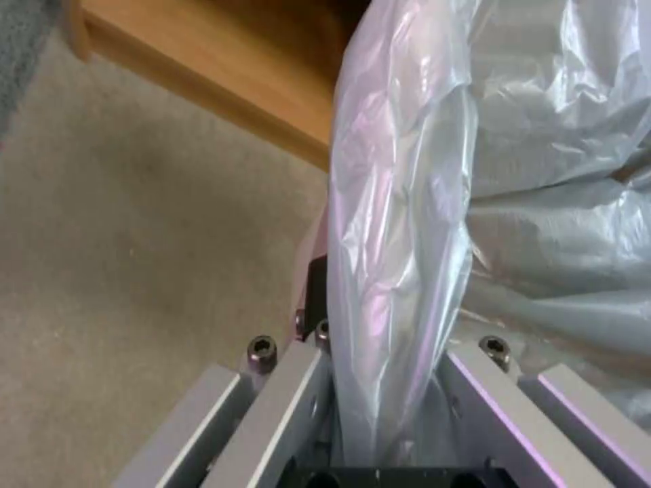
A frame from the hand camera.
Q1. Give me the range from the camera to the spot at 180,362.
A1. 39.5cm

Q2. Give me the range from the camera to the spot at 281,154.
A2. 52.5cm

Q3. Give me the range from the camera to the spot at 231,190.
A3. 47.3cm

Q4. Give me the range from the camera to the spot at 183,268.
A4. 41.9cm

Q5. Give me the range from the camera to the spot at 196,116.
A5. 46.9cm

